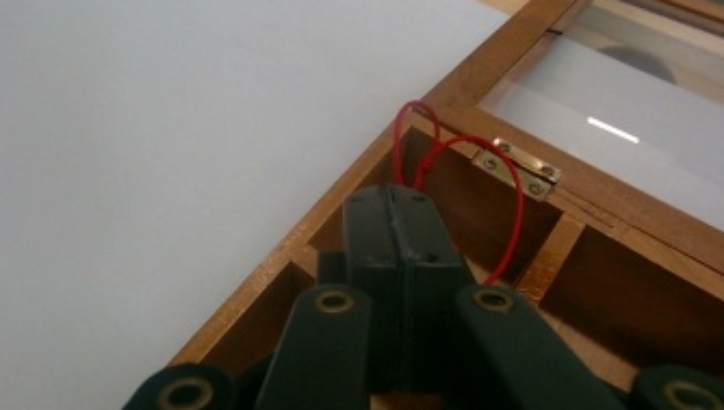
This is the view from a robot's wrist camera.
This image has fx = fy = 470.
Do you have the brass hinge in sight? Yes.
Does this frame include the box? Yes.
